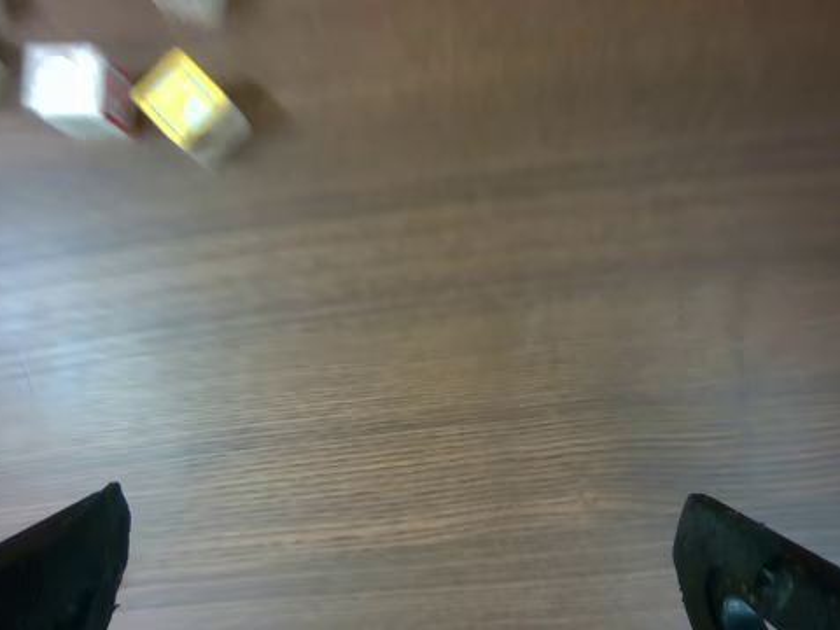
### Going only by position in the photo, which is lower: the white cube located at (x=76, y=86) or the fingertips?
the fingertips

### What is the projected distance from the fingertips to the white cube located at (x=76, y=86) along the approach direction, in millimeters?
191

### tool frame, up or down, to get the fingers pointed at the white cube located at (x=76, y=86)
up

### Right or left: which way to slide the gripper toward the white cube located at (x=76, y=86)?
left

